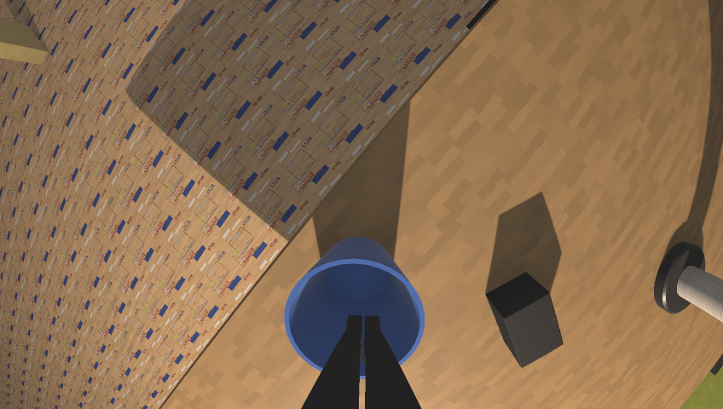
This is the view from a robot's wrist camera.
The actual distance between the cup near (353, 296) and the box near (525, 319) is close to 0.151 m.
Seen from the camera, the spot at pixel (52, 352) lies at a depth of 1.293 m.
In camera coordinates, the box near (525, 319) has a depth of 0.254 m.
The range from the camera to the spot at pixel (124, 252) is 1.168 m.
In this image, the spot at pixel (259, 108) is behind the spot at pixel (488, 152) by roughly 0.789 m.
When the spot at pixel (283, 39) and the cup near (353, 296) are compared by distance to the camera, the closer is the cup near (353, 296).
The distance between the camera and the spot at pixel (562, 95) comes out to 0.270 m.
